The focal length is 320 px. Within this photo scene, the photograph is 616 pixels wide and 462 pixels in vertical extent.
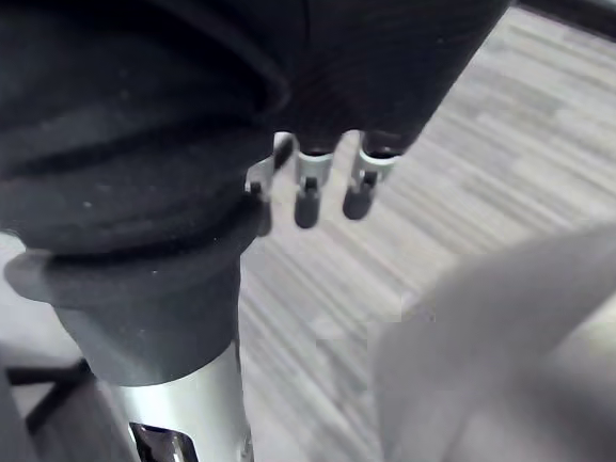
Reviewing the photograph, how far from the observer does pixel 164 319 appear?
0.063m

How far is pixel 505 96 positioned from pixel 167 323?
73.3cm

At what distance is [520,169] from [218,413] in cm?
65.0

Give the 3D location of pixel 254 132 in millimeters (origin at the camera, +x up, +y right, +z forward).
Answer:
(18, -10, 60)

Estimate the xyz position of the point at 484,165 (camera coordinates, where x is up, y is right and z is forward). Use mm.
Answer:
(114, 312, 603)

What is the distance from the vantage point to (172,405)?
73 millimetres

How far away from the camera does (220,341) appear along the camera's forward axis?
2.97 inches

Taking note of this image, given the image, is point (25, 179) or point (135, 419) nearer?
point (25, 179)

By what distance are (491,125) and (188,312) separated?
691 millimetres

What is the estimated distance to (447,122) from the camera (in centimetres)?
64.8

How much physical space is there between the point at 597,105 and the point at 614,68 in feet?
0.227

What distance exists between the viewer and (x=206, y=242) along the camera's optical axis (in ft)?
0.197

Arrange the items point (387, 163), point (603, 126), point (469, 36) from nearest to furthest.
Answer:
point (469, 36) → point (387, 163) → point (603, 126)

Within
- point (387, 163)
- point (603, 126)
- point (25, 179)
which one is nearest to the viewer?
point (25, 179)

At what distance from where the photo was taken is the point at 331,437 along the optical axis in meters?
0.531

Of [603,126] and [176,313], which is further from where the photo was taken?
[603,126]

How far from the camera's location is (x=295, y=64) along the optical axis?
6.6cm

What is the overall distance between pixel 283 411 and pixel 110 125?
0.625 meters

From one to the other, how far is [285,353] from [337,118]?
1.877 feet

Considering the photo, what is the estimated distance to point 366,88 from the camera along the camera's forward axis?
7.9 cm

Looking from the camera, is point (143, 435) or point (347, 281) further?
point (347, 281)

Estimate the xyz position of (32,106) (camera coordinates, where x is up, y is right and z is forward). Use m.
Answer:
(0.016, -0.034, 0.039)

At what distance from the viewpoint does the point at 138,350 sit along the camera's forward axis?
0.211 ft
